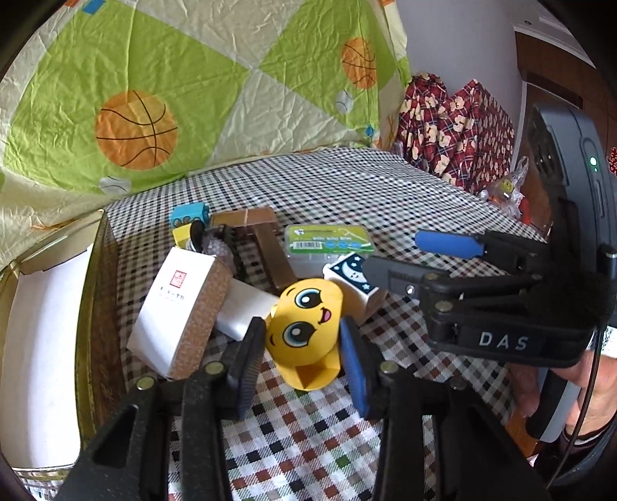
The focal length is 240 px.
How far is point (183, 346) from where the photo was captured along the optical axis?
113 millimetres

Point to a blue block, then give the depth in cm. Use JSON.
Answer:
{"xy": [187, 217], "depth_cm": 22.7}

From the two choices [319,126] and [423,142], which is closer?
[319,126]

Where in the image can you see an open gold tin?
[90, 308]

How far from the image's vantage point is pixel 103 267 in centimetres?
15.5

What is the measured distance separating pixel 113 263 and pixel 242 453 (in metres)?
0.220

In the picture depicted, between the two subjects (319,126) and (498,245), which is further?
(319,126)

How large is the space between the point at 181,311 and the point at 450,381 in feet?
0.436

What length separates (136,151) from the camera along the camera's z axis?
302mm

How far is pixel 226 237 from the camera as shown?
19.7 cm

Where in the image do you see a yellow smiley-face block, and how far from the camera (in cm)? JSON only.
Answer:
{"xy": [306, 327], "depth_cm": 11.8}

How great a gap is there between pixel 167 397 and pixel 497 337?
123 millimetres

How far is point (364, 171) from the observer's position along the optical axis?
44.3 centimetres

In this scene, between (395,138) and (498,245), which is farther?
(395,138)

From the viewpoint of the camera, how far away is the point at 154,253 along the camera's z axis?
0.730ft

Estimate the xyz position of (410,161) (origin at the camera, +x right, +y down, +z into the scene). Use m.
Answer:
(0.358, -0.336, 0.665)

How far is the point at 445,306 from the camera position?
0.256 feet

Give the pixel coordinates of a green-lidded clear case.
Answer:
(327, 241)

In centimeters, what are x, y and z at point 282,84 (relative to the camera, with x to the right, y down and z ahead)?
(-4.1, -37.4, 38.8)

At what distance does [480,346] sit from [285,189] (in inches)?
12.97

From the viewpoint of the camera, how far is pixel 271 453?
0.091m
